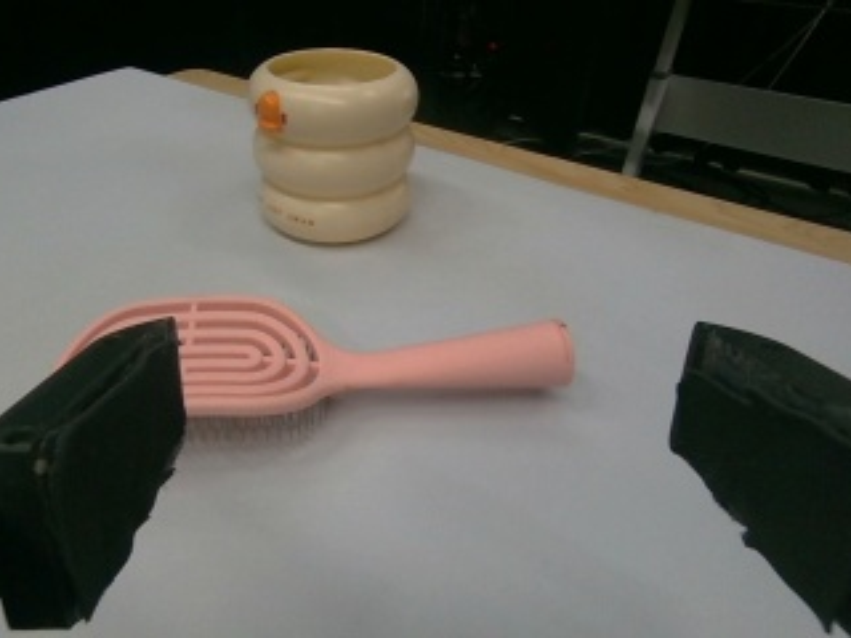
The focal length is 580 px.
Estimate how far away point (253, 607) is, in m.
0.191
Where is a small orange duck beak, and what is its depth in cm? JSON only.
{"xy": [269, 115], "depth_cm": 31.9}
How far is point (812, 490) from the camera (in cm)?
6.5
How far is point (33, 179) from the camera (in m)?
0.441
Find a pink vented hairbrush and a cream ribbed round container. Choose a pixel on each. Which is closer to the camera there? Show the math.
Pink vented hairbrush: pixel (264, 368), depth ≈ 24.1 cm
Cream ribbed round container: pixel (333, 97), depth ≈ 31.2 cm
Depths: 24.1 < 31.2
Closer to the camera: pink vented hairbrush
